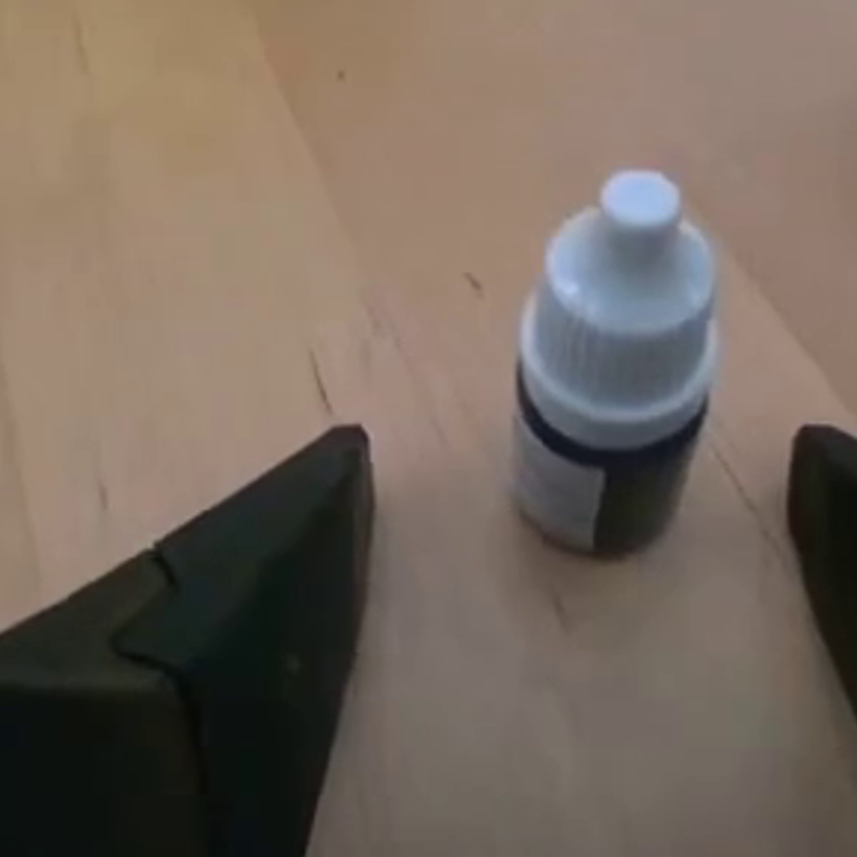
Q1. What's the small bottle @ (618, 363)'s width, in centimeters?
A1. 1.6 cm

